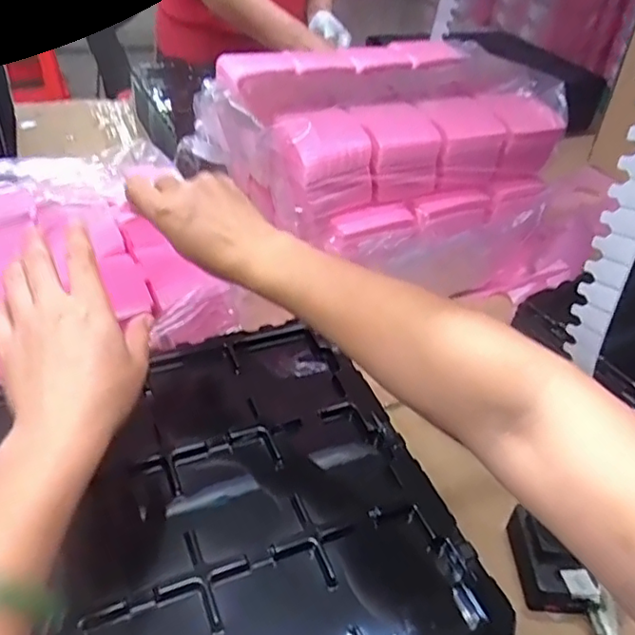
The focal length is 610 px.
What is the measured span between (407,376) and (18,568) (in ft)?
0.776

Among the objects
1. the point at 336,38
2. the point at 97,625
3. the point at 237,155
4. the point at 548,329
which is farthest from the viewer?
the point at 336,38

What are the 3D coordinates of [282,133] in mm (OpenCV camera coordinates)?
(-33, -176, 582)

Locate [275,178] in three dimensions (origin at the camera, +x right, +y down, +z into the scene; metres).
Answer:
(-0.044, -0.145, 0.634)

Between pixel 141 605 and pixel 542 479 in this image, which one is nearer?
pixel 542 479

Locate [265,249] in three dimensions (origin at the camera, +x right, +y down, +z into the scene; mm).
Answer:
(-40, -52, 464)

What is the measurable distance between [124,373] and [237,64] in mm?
493

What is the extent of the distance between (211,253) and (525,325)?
313mm

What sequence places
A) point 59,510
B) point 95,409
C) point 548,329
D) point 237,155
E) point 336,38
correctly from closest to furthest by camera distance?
point 59,510 → point 95,409 → point 548,329 → point 237,155 → point 336,38

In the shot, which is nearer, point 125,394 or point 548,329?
point 125,394

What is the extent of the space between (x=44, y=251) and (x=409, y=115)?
38.9cm

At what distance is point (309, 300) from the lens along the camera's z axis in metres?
0.438

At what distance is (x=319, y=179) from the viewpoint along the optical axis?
1.910 ft

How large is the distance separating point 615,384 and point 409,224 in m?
0.258

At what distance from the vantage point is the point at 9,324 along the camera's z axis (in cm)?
39.0

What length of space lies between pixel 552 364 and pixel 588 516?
87 millimetres

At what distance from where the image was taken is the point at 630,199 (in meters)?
0.405

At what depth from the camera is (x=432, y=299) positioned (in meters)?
0.388

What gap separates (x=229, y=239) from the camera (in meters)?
0.466

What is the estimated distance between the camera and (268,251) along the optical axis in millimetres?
462

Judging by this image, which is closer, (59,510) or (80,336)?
(59,510)

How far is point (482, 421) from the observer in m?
0.354

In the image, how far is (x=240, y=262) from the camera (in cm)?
46.5
